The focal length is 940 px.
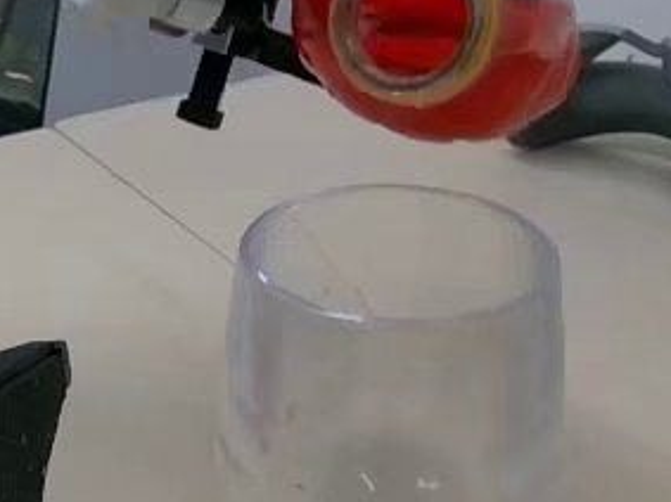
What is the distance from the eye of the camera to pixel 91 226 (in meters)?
0.544

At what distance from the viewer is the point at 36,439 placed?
91 mm

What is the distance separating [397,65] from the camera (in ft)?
0.661

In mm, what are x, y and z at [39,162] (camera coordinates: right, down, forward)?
(-201, -60, 625)

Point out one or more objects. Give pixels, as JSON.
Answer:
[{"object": "wine glass", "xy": [387, 403]}]

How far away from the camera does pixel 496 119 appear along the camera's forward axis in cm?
21.2

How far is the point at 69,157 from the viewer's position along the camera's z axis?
0.630m

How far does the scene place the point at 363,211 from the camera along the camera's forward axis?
187 mm

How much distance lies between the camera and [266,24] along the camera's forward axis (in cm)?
24.1

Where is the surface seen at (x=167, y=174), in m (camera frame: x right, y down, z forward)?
(-0.111, -0.050, 0.610)

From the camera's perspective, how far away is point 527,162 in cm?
63.4
